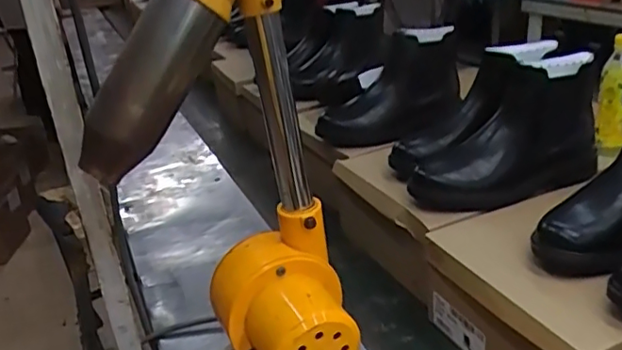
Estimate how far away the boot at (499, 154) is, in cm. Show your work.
Endpoints: (406, 185), (593, 125)
Real size ~ 26.2 cm
Size in pixels = sqrt((593 - 406)**2 + (185 - 125)**2) = 196 px
Focal length ~ 590 px
Distance = focal length * real size / size in pixels = 590 * 26.2 / 196 = 78.9 cm
